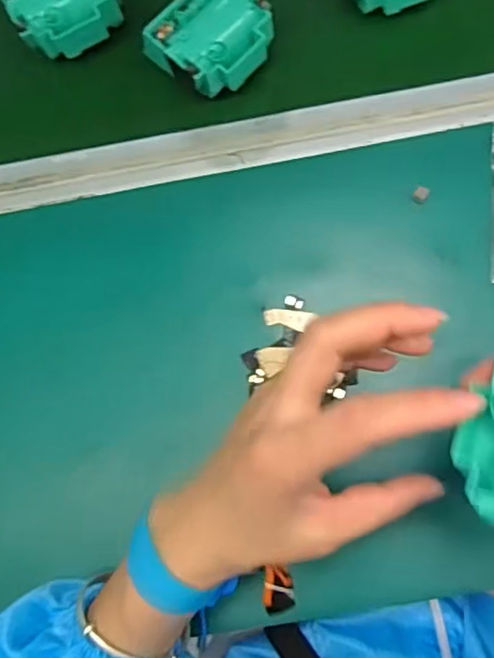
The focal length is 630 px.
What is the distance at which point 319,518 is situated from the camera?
27.5cm

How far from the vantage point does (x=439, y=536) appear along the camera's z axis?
15.35 inches

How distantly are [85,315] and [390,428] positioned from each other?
14.26 inches

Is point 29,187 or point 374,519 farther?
point 29,187

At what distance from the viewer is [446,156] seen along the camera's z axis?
1.391 feet

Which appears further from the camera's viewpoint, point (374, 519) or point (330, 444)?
point (374, 519)

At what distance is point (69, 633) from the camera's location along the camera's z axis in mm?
322

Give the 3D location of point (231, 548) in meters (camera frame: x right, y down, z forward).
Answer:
(-0.007, 0.100, 0.281)

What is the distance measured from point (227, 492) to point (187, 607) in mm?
85

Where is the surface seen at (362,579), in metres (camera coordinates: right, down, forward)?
(0.077, 0.167, 0.403)

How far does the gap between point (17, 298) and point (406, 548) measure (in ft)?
1.165

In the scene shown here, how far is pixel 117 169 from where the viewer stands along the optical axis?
455 mm

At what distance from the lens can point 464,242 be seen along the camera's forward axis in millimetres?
407

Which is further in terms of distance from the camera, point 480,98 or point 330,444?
point 480,98

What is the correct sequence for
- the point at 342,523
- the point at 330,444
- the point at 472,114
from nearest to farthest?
1. the point at 330,444
2. the point at 342,523
3. the point at 472,114

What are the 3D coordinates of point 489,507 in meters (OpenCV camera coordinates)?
(0.093, 0.069, 0.231)

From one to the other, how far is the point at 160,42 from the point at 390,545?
36.7 cm

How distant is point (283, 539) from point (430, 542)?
0.163 meters

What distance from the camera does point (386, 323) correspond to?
259 mm

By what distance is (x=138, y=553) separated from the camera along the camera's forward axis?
31.8cm

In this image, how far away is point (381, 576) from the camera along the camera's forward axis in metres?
0.402

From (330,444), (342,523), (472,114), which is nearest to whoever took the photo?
(330,444)

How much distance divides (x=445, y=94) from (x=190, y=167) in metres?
0.184
